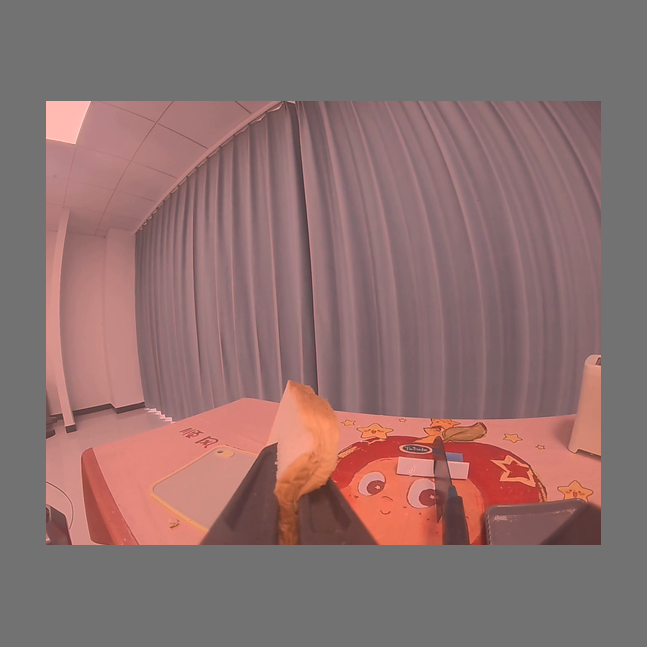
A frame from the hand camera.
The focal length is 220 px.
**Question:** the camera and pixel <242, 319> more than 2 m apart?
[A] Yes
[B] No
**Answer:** [B] No

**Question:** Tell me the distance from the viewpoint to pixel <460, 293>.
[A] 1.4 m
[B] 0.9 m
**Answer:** [B] 0.9 m

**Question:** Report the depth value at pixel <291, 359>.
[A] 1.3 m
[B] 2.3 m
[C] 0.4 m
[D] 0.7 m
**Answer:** [A] 1.3 m

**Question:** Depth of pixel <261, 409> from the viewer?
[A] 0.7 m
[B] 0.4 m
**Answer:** [A] 0.7 m

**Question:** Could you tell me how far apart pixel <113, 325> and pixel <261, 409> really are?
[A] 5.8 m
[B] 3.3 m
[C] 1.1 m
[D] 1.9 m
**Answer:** [B] 3.3 m

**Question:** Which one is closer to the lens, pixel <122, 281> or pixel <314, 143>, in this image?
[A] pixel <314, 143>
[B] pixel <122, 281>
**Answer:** [A] pixel <314, 143>

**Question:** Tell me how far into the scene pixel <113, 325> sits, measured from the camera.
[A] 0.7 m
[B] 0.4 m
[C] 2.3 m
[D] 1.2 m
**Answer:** [C] 2.3 m

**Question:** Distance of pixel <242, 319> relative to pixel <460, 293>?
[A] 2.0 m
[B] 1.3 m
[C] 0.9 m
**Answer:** [B] 1.3 m

